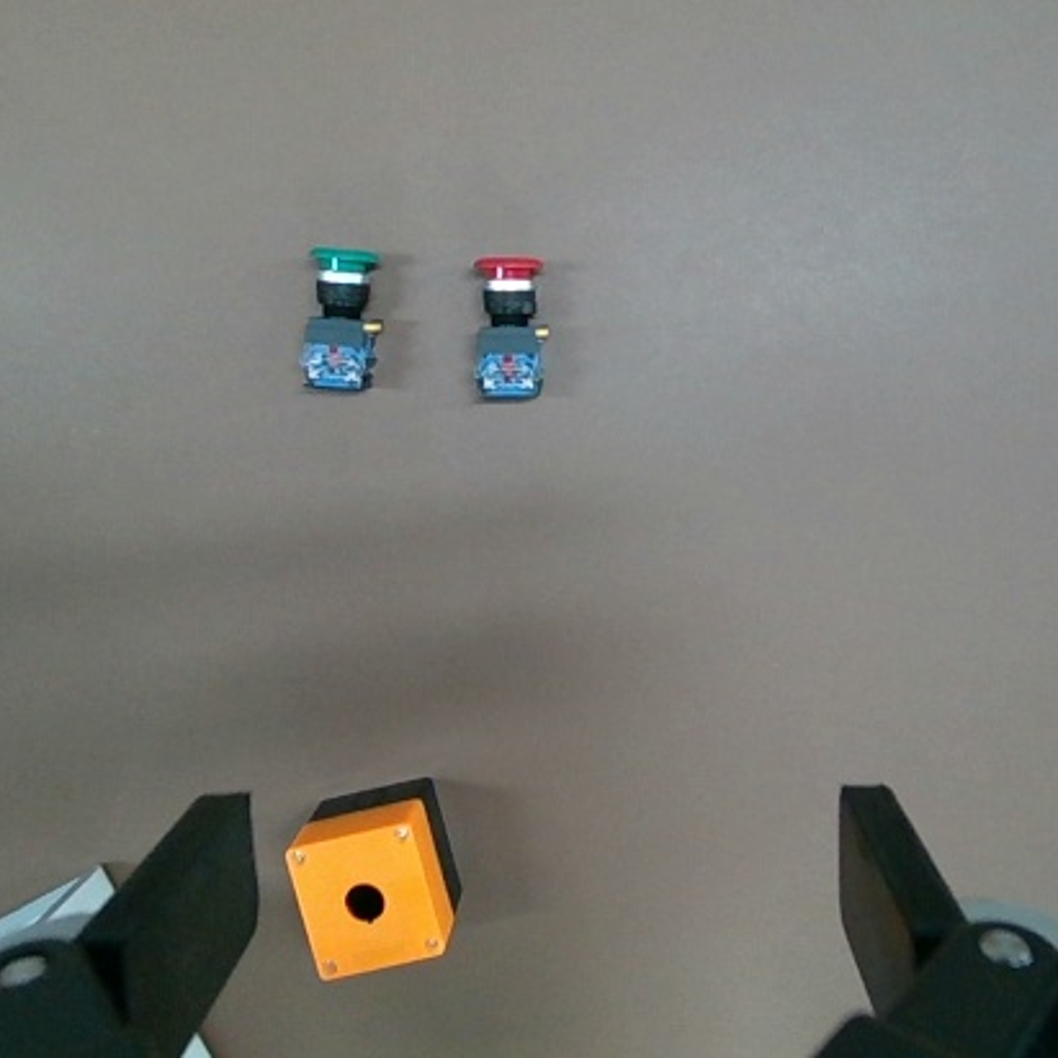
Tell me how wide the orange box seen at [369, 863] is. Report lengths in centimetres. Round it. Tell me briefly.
The orange box seen at [369, 863] is roughly 9 centimetres across.

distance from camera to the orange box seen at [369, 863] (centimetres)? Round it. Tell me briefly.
Measured from the camera, the orange box seen at [369, 863] is 54 centimetres away.

